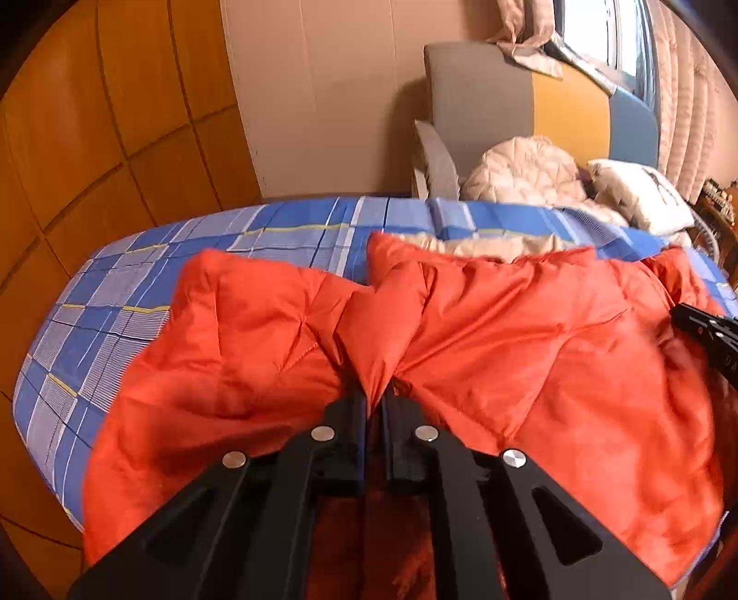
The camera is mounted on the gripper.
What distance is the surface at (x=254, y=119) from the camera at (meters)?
about 1.048 m
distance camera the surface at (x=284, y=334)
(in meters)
about 0.145 m
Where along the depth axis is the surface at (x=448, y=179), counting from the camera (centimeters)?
about 50.7 cm
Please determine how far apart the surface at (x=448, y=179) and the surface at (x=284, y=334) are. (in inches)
about 19.5 in
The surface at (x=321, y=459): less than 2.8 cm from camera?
no
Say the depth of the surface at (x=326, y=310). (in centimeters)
about 15.4 cm
